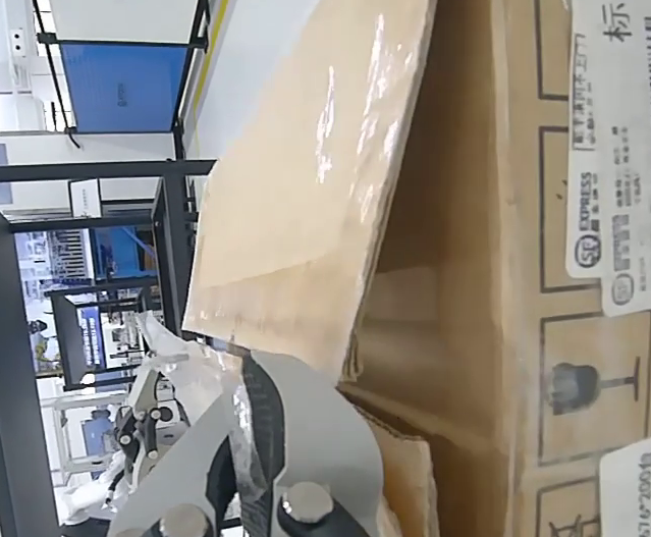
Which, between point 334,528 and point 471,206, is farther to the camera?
point 471,206

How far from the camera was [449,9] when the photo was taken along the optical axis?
0.120 metres

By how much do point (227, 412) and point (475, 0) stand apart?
101 mm

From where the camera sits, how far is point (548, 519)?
0.361 ft

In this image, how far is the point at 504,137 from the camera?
10.8 cm

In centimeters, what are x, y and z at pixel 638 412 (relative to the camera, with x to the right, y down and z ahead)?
(7.4, 3.4, 11.9)

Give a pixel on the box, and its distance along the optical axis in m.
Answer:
[642,287], 0.120 m

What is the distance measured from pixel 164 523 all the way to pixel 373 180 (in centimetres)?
9.0

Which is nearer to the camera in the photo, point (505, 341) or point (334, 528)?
point (334, 528)

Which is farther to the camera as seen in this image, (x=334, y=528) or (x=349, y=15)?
(x=349, y=15)

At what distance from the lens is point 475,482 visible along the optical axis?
0.114 m

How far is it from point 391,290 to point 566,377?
1.97 inches

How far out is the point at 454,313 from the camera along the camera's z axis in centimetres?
12.1

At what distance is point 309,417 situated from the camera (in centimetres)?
9.4

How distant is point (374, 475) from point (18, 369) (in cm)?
90.6

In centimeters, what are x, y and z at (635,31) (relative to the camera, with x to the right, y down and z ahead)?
(6.6, -5.0, 12.0)

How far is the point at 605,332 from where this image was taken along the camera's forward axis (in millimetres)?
115

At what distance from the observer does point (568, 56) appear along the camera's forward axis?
113 millimetres
